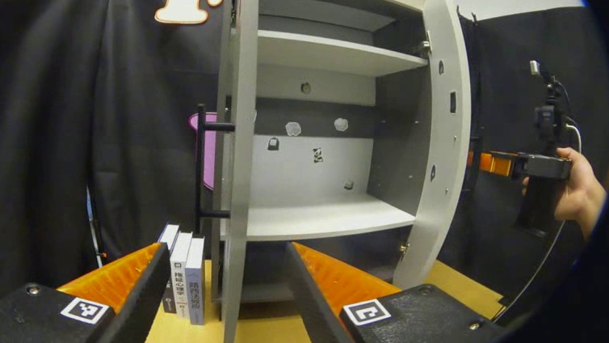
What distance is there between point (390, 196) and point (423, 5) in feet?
2.009

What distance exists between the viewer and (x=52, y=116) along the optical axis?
1.218 ft

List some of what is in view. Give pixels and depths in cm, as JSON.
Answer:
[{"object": "grey cabinet", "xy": [328, 218], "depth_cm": 64.8}]

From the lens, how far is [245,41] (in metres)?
0.179

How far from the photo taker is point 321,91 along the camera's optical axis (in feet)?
2.463

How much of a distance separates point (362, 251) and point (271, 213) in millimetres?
366

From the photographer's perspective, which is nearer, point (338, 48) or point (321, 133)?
point (338, 48)

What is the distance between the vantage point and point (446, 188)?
52.6cm

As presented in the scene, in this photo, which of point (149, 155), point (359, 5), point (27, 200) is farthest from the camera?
point (149, 155)

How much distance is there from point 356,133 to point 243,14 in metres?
0.678

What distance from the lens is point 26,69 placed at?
24.7cm

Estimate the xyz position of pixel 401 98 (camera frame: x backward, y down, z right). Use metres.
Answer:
(-0.687, -0.220, 0.291)

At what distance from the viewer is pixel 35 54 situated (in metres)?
0.259

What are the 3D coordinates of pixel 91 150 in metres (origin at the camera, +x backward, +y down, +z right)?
(-0.561, -0.049, -0.609)

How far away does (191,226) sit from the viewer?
2.506 feet

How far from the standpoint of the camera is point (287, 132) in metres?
0.742

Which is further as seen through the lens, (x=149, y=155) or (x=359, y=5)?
(x=149, y=155)

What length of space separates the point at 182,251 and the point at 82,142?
1.423 feet
